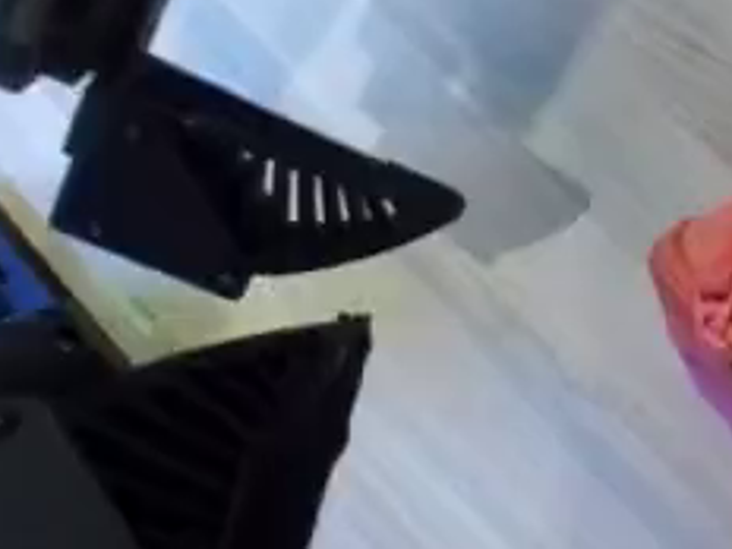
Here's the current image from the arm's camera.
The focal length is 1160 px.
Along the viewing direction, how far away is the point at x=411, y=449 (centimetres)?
44.8 centimetres
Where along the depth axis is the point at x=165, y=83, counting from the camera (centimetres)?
31.5 centimetres
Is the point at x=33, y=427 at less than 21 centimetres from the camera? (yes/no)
yes
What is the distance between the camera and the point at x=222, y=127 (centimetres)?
31.6 centimetres
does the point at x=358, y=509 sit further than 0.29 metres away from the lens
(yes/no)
yes
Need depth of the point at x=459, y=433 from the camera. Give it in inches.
17.1 inches
